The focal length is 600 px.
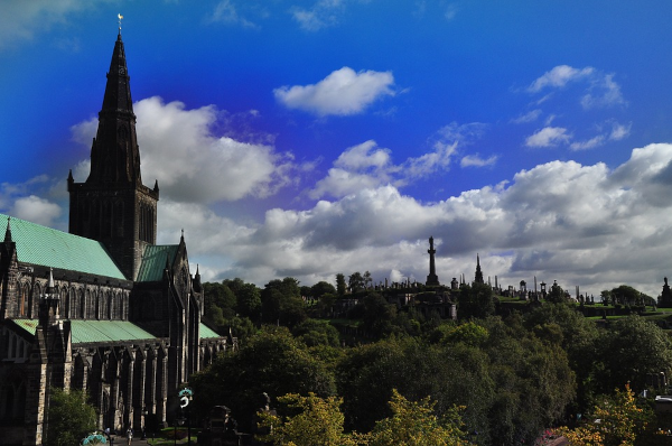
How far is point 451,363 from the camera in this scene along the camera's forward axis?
125ft

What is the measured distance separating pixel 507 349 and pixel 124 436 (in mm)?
33702

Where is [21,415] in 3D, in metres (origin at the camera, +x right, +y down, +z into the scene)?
(-21.57, 13.19, 40.91)

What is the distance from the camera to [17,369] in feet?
135

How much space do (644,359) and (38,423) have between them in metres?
50.3

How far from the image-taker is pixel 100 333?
5297 cm

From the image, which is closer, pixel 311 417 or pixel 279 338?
pixel 311 417

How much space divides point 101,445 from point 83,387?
10587mm

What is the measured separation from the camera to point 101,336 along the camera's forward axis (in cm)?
5178

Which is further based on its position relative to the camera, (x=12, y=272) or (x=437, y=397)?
(x=12, y=272)

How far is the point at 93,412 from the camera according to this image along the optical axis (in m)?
38.4

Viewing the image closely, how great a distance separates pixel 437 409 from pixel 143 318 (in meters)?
42.9

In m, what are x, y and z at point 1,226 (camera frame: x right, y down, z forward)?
(-27.32, 0.32, 48.69)

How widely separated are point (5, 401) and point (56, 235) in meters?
19.9

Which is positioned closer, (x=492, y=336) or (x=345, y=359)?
(x=345, y=359)

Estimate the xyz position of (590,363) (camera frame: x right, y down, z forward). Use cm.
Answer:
(2582, 1424, 6038)

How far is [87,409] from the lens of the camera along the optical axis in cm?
3800

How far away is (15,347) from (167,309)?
973 inches

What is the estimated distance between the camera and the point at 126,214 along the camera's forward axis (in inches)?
2694

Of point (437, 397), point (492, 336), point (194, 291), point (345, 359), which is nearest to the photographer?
point (437, 397)

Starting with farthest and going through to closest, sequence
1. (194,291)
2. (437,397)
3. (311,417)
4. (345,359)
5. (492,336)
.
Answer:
(194,291)
(492,336)
(345,359)
(437,397)
(311,417)

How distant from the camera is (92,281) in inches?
2266

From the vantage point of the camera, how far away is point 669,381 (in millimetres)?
52594
